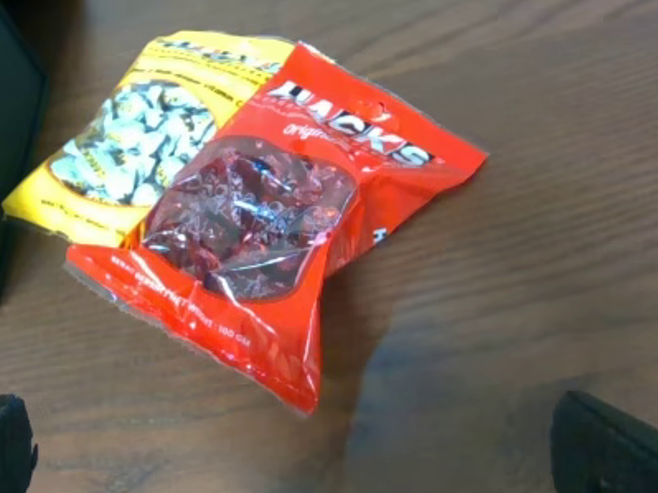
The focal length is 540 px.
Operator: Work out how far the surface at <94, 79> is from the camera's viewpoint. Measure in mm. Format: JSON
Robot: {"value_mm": 329}
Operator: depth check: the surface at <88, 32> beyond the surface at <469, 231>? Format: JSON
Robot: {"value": true}
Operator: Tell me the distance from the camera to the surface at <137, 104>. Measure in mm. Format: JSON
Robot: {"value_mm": 273}
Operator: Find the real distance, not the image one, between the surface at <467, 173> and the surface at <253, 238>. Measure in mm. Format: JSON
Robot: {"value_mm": 102}
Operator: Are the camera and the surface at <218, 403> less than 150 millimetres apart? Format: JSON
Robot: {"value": false}
